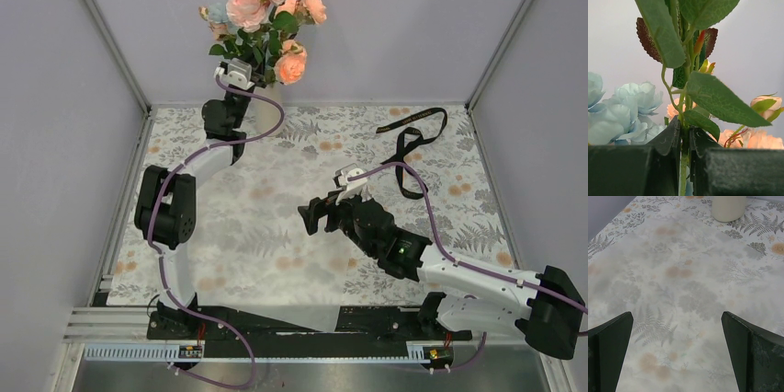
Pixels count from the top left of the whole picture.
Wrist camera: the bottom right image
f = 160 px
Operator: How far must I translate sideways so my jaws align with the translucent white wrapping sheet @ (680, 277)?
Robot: 0.010 m to the right.
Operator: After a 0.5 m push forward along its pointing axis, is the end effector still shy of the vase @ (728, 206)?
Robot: Nope.
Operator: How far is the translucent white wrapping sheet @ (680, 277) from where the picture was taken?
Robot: 0.429 m.
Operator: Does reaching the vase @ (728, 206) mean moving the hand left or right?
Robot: Right.
